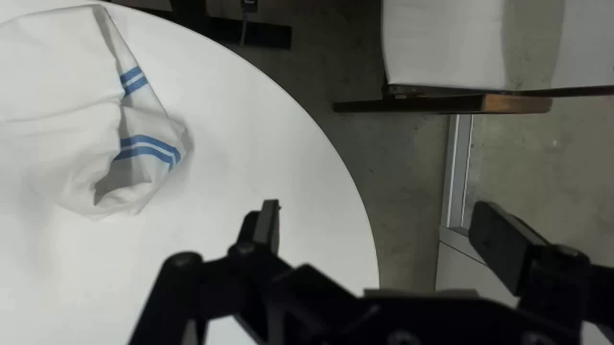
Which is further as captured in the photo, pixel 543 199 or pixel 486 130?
pixel 486 130

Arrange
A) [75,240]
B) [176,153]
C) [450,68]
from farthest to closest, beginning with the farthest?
1. [450,68]
2. [75,240]
3. [176,153]

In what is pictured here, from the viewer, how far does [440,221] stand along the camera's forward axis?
147.8 cm

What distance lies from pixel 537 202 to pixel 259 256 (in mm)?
1338

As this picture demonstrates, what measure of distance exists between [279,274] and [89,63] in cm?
44.9

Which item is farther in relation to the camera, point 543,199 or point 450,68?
point 543,199

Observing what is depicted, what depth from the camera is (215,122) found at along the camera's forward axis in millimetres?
476

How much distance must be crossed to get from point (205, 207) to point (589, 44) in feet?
2.630

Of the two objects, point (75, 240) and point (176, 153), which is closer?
point (176, 153)

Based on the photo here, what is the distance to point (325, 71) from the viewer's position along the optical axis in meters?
1.287

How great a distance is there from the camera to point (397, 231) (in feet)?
4.735

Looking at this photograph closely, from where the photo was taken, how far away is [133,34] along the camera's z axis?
442mm

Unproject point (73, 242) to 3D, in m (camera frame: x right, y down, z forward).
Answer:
(-0.306, 0.089, 0.458)

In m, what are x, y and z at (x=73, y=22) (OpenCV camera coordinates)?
(-0.278, -0.180, 0.418)

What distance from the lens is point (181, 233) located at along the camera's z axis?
19.05 inches

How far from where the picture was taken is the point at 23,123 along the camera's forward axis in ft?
1.410

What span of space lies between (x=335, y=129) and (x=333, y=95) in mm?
126

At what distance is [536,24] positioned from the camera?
898 millimetres

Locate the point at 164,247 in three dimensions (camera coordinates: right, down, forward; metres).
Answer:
(-0.197, 0.102, 0.482)

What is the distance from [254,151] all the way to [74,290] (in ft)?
0.989

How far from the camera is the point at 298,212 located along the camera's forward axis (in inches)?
20.41

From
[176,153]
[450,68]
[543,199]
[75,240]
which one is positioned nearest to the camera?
[176,153]

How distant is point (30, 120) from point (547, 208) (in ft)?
4.410
